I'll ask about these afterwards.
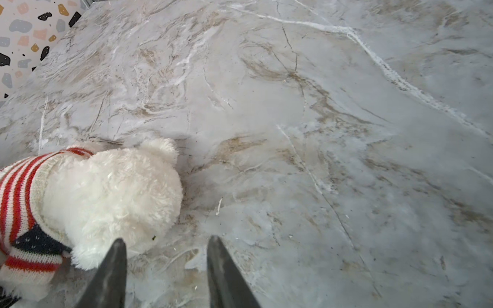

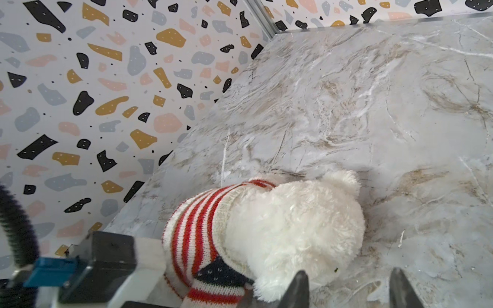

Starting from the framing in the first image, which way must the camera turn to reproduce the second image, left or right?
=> Left.
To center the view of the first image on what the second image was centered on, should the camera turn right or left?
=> Left.
